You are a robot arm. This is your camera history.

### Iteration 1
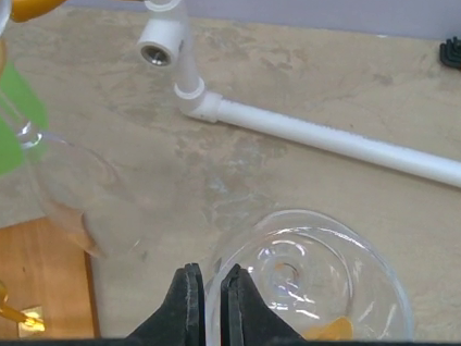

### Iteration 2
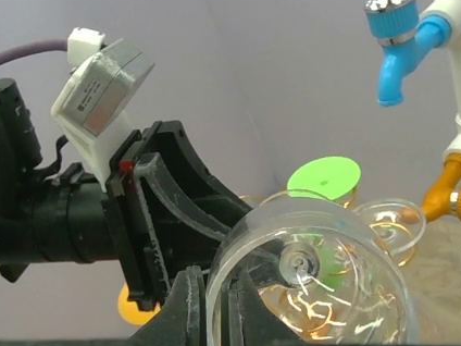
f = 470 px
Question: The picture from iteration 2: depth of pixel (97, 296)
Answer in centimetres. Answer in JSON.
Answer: {"estimate_cm": 79.2}

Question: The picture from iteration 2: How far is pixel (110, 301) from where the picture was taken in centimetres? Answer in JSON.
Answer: {"estimate_cm": 81.2}

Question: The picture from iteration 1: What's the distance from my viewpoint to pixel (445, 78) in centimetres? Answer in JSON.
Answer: {"estimate_cm": 56.3}

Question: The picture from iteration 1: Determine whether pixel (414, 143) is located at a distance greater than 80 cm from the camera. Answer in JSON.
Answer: {"estimate": false}

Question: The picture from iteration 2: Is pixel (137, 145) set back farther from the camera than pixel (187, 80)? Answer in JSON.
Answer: {"estimate": false}

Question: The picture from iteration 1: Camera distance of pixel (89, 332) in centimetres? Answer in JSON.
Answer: {"estimate_cm": 43.7}

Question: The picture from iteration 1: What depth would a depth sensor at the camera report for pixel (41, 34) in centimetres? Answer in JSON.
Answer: {"estimate_cm": 64.0}

